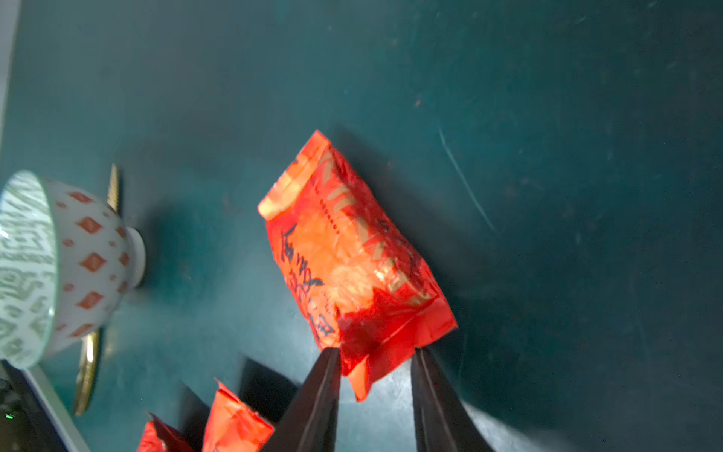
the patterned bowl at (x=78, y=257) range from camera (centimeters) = 15.3
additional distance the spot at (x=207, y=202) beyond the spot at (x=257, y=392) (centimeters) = 2.8
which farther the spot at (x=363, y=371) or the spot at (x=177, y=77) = spot at (x=177, y=77)
